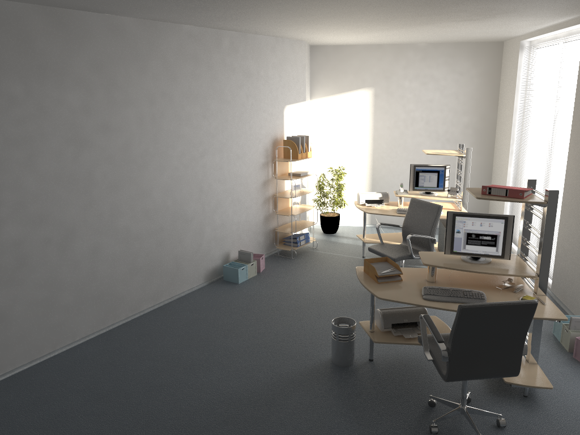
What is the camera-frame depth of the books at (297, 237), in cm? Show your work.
Edges: (283, 239), (309, 235)
Actual size across the line of sight ≈ 38.0 cm
Size in the image = √((309 − 283)² + (239 − 235)²) = 26 px
Focal length ≈ 500 px
Distance = focal length × actual size / size in the image = 500 × 38.0 / 26 = 730.8 cm
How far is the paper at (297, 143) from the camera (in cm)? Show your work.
Edges: (286, 136), (300, 151)
Actual size across the line of sight ≈ 27.9 cm
Size in the image = √((300 − 286)² + (151 − 136)²) = 21 px
Distance = focal length × actual size / size in the image = 500 × 27.9 / 21 = 664.3 cm
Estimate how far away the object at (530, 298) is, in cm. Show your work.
Edges: (519, 298), (537, 298)
Actual size across the line of sight ≈ 13.5 cm
Size in the image = 537 − 519 = 18 px
Distance = focal length × actual size / size in the image = 500 × 13.5 / 18 = 375.0 cm
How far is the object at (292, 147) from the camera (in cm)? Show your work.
Edges: (295, 138), (295, 160)
Actual size across the line of sight ≈ 31.6 cm
Size in the image = 160 − 138 = 22 px
Distance = focal length × actual size / size in the image = 500 × 31.6 / 22 = 718.2 cm
